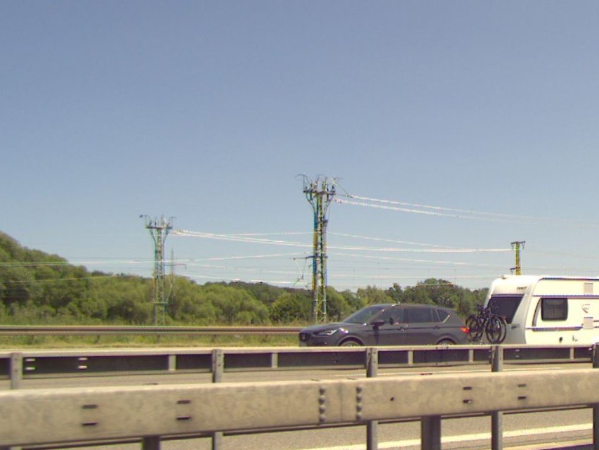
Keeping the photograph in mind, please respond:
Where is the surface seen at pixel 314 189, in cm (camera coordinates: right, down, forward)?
(118, -257, 5354)

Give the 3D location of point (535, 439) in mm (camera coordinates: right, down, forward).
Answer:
(2759, 2422, 7667)

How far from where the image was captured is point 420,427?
3.32 metres

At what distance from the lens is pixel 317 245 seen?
174ft

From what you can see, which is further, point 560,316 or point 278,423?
point 560,316

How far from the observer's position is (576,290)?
19.5 metres

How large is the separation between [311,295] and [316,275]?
62.5 inches

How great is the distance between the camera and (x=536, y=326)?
19276 mm

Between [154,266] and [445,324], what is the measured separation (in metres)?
58.9

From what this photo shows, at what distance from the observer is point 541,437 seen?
7.67 meters

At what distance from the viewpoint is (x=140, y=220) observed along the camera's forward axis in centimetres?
7431

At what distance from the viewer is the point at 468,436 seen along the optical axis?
302 inches

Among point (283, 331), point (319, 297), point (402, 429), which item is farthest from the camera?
point (319, 297)

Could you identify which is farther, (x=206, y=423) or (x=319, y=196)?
(x=319, y=196)

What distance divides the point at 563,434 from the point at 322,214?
45.5 meters

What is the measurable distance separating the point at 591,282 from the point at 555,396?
1800cm

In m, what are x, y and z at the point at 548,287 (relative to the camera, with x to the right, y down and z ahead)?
(7.47, 1.76, 19.99)

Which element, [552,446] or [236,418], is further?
[552,446]

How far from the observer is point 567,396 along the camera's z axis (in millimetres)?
3412

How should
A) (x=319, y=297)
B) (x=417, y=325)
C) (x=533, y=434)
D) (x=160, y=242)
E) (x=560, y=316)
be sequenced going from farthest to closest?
(x=160, y=242) > (x=319, y=297) > (x=560, y=316) > (x=417, y=325) > (x=533, y=434)

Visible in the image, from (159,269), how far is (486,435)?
228 feet

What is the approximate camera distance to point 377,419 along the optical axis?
3128 mm

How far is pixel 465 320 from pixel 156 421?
1655cm
